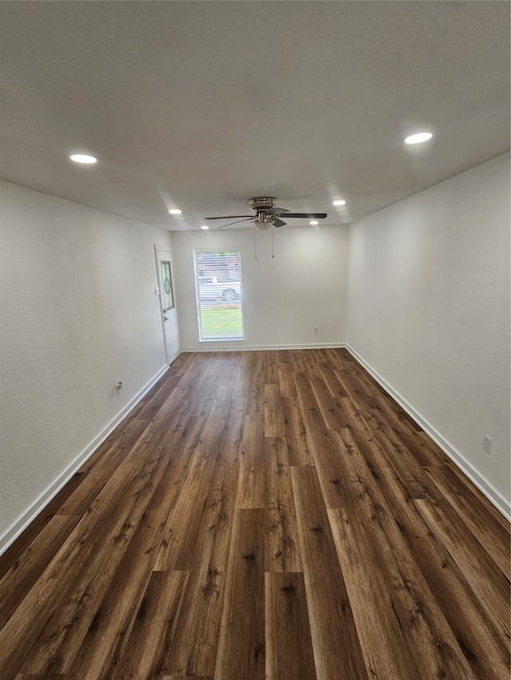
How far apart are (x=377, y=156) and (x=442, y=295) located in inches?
58.4

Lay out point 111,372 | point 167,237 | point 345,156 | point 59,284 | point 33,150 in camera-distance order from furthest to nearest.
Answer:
point 167,237
point 111,372
point 59,284
point 345,156
point 33,150

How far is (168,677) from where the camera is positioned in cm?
140

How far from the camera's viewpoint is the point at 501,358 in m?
2.17

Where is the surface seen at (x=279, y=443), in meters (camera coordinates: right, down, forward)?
(0.24, 1.02, 3.14)

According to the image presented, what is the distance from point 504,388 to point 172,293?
5128 millimetres

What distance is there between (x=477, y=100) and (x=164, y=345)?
4930 millimetres

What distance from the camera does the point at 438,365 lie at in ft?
9.71

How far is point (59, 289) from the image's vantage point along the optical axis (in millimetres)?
2701

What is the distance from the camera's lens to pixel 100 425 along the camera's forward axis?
3.33 m

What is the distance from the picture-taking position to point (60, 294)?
271 cm

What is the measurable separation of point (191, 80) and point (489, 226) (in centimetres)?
219

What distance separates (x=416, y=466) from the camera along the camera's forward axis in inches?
107

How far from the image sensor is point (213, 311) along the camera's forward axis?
6379 millimetres

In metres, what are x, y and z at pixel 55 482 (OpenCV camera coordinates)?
(-1.61, 1.15, 2.57)

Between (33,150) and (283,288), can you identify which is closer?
(33,150)

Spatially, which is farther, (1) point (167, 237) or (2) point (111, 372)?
(1) point (167, 237)

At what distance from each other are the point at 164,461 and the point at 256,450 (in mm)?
863

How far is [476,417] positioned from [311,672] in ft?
6.52

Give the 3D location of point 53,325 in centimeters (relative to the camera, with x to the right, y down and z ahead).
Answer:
(-165, -12, 260)

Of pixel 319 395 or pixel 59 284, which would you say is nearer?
pixel 59 284

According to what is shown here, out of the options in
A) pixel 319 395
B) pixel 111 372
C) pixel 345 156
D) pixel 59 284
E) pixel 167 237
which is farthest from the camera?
pixel 167 237

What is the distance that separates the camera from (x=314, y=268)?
20.0 ft
